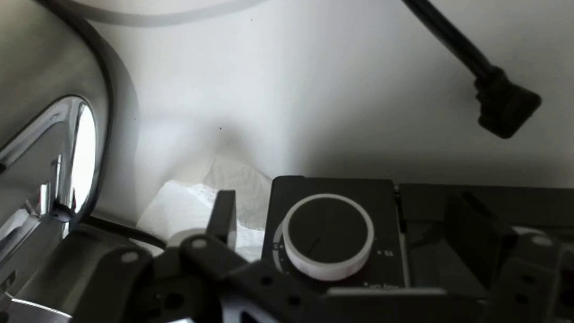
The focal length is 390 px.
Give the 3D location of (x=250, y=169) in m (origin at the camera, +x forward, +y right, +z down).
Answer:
(0.259, -0.025, 0.006)

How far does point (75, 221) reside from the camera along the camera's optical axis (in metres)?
0.245

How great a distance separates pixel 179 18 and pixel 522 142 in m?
0.203

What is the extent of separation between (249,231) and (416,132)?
12.5 centimetres

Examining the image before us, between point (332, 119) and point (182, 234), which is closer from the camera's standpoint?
point (332, 119)

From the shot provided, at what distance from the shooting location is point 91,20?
0.677 ft

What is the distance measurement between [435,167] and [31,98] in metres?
0.219

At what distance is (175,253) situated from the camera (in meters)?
0.115

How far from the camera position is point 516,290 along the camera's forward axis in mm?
90

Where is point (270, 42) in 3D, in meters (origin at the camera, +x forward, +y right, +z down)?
(0.204, -0.009, -0.063)

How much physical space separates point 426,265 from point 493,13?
12.3 centimetres

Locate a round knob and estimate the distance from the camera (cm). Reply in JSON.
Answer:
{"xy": [329, 232], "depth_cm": 18.7}

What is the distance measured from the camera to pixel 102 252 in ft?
0.993

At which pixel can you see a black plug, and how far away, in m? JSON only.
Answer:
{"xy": [508, 104], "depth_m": 0.184}

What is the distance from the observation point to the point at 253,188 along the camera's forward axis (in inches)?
10.08

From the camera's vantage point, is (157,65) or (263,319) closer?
(263,319)

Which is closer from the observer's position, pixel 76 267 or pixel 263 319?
pixel 263 319

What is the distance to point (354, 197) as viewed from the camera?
0.216 meters

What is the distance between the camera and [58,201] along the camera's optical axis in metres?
0.220
